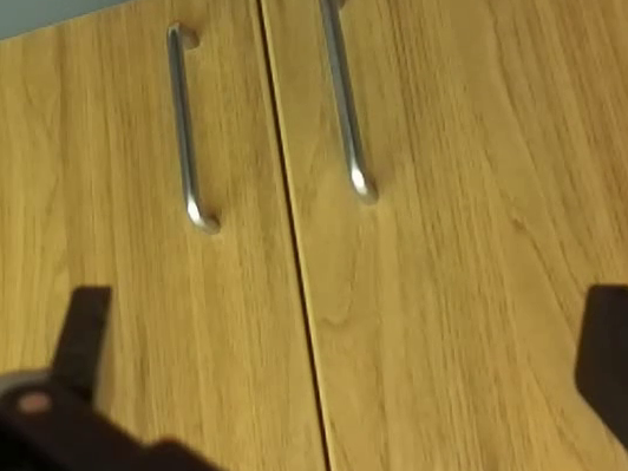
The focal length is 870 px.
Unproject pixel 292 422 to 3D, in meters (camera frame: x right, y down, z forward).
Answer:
(-0.010, 0.082, 0.386)

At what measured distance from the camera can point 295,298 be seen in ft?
1.307

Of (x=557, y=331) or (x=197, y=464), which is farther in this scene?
(x=557, y=331)

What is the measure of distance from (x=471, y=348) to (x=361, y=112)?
11.8 centimetres

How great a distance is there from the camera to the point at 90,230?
0.433 metres

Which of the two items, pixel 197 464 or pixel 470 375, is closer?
pixel 197 464

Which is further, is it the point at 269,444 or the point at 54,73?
the point at 54,73

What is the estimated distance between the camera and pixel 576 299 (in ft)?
1.222

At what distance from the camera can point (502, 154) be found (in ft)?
1.288

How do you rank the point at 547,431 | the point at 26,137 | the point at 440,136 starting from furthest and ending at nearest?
the point at 26,137
the point at 440,136
the point at 547,431

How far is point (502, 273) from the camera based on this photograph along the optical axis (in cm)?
38.1

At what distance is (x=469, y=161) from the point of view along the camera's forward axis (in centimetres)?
39.5

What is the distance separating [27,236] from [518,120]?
24.8cm

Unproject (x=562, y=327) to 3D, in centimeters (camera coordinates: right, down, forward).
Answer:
(9.8, 3.7, 37.1)

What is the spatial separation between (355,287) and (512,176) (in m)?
0.082

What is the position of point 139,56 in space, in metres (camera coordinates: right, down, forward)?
(-0.092, -0.096, 0.451)

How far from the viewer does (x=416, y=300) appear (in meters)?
0.387

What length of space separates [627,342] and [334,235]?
253 millimetres

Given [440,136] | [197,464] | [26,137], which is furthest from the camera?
[26,137]

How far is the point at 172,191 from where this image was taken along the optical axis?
426 millimetres

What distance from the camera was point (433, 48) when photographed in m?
0.411

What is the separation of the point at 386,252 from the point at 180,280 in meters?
0.099

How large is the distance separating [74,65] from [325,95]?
0.144 metres
